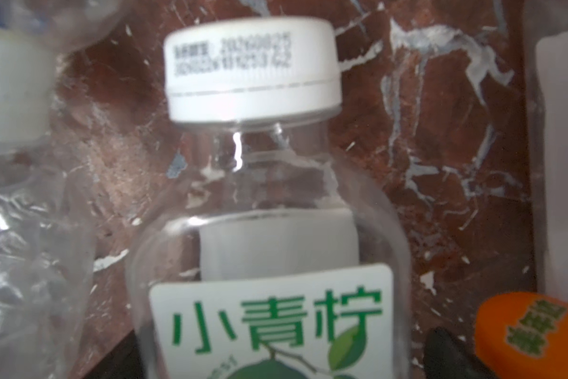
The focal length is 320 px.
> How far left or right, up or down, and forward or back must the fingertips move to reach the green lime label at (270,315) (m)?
left 0.002; up 0.032; back 0.017
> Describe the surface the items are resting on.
Reddish-brown marbled surface with pale veins
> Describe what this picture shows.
A clear plastic bottle with a white cap and a white label with green Chinese characters lies on a reddish-brown marbled surface, with other clear plastic containers and an orange cap partly visible around it.
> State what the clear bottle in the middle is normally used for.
Holding a drink
